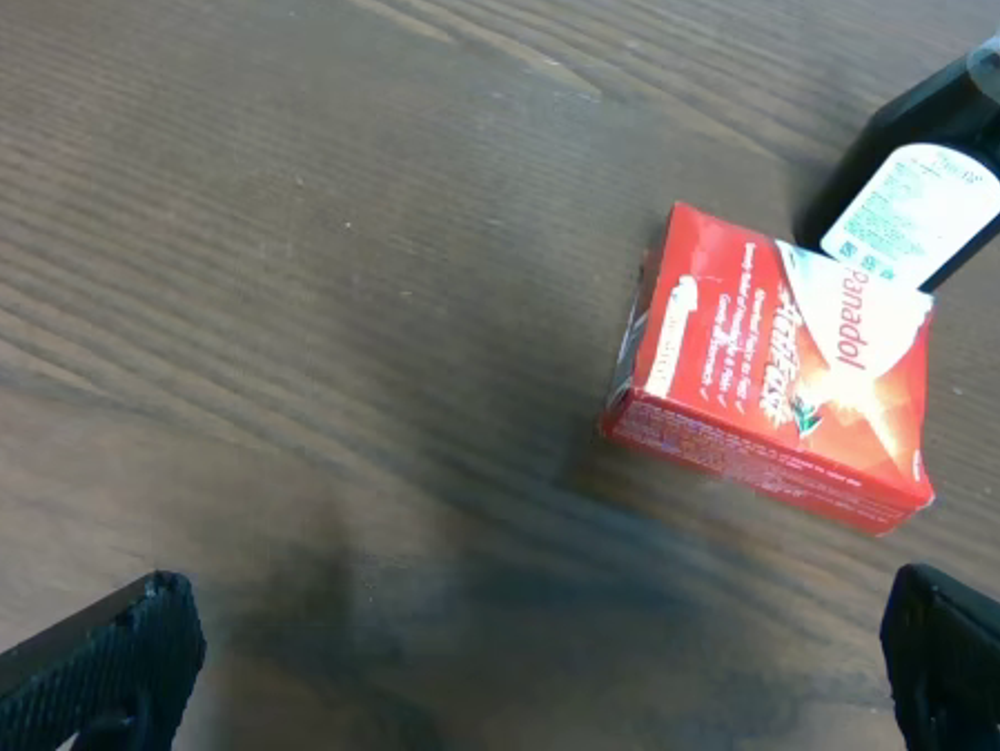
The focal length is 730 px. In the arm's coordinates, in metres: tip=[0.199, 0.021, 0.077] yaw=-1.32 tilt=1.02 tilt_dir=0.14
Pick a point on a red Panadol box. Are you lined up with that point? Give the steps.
Red Panadol box: at (769, 386)
Going straight down, the gripper lands at: (444, 689)
Gap right in the picture ≈ 0.079 m
Gap up in the picture ≈ 0.074 m
Picture right, in the arm's axes = (cos(yaw), sin(yaw)) = (cos(-1.32), sin(-1.32)) = (0.248, -0.969)
Picture up, in the arm's axes = (-sin(yaw), cos(yaw)) = (0.969, 0.248)
Move = gap right · picture right + gap up · picture up = 0.079 · (0.248, -0.969) + 0.074 · (0.969, 0.248) = (0.091, -0.058) m
Goal = tip + move = (0.199, 0.021) + (0.091, -0.058) = (0.290, -0.037) m
Length of the move = √(0.091² + (-0.058)²) = 0.108 m
Lined up (within 0.02 m)? 0.108 ≥ 0.02, so no
